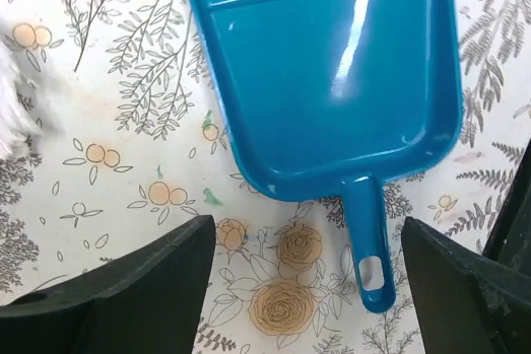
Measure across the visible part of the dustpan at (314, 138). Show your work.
True size ≈ 11.5 cm
Endpoints: (233, 151), (461, 115)
Size in the image = √((461 - 233)² + (151 - 115)²) = 231 px
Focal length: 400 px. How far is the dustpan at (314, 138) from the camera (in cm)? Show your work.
Distance from the camera = focal length · true size / size in the image = 400 · 11.5 / 231 = 19.9 cm
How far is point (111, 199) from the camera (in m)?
0.207
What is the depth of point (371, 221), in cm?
20.6
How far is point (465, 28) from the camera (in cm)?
21.1
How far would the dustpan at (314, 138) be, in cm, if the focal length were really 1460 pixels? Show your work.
Distance from the camera = focal length · true size / size in the image = 1460 · 11.5 / 231 = 72.7 cm
